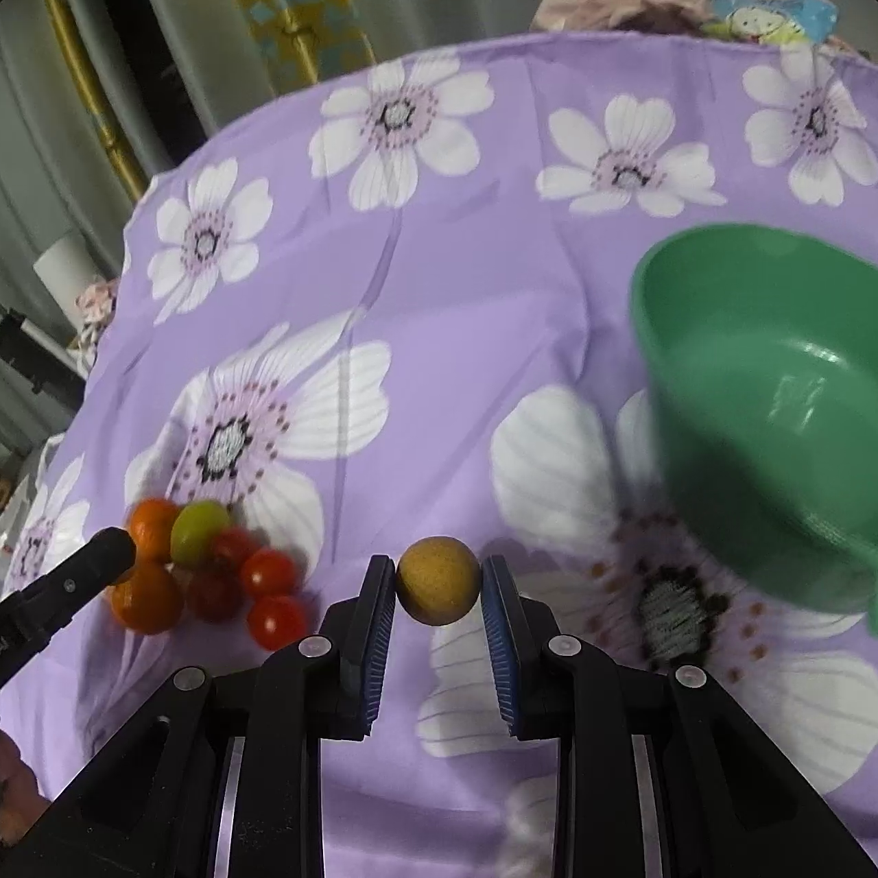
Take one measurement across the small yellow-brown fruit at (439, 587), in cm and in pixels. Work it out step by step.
True size: about 2.6 cm
Endpoints: (439, 536), (439, 625)
Apparent size = 625 - 536 = 89 px
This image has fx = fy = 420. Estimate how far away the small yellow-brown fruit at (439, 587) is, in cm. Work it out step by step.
Distance from the camera = focal length * true size / apparent size = 420 * 2.6 / 89 = 12.3 cm
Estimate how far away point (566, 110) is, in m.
0.374
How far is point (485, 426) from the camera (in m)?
0.206
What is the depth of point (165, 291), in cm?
53.1
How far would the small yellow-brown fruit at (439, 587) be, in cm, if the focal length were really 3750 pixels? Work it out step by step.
Distance from the camera = focal length * true size / apparent size = 3750 * 2.6 / 89 = 109.6 cm
